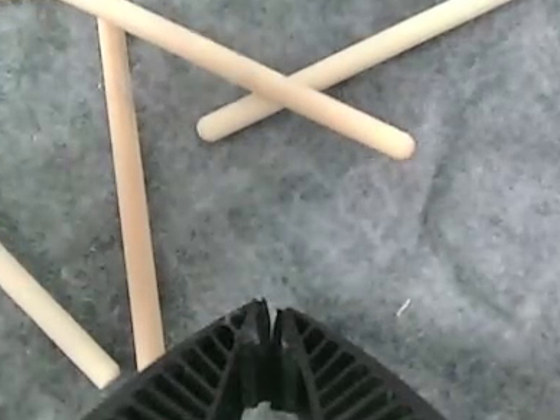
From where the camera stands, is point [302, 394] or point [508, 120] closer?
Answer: Point [302, 394].
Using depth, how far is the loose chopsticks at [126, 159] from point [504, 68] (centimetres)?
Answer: 8.3 cm.
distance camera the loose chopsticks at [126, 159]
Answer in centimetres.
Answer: 14.2 cm.
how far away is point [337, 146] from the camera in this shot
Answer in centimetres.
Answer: 14.0 cm.
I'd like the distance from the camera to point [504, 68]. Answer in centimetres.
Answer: 13.9 cm.
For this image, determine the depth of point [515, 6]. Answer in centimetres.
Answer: 14.1 cm.
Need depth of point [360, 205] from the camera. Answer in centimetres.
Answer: 13.8 cm.
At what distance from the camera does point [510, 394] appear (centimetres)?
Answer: 12.9 cm.
